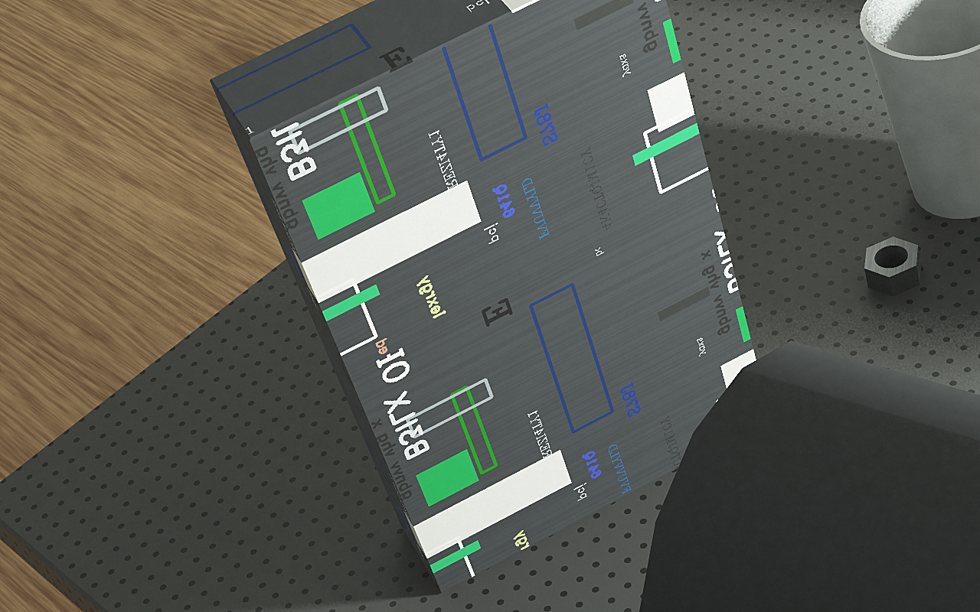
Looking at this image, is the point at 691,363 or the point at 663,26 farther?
the point at 691,363

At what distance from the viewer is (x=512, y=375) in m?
0.979

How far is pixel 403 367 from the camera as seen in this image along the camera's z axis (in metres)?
0.951

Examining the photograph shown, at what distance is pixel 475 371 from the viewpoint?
0.969 meters

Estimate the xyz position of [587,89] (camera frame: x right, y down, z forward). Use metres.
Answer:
(0.040, -0.089, 0.909)

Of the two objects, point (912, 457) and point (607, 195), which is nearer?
point (912, 457)

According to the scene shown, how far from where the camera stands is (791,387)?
46.4 centimetres

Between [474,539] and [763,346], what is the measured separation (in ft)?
0.604

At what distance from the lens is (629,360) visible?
39.51 inches

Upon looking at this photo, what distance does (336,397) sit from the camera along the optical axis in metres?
1.155

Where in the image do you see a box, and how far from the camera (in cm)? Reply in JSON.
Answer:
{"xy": [499, 253], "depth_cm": 93.8}

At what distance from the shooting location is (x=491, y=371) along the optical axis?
97.3 centimetres

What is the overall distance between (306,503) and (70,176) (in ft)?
6.016

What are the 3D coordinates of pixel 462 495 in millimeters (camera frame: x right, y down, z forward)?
(-13, 86, 1007)

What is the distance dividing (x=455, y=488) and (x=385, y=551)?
0.080 metres

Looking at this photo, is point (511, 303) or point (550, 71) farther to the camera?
point (511, 303)

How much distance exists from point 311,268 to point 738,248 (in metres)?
0.328

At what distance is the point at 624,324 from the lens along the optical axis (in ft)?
3.248
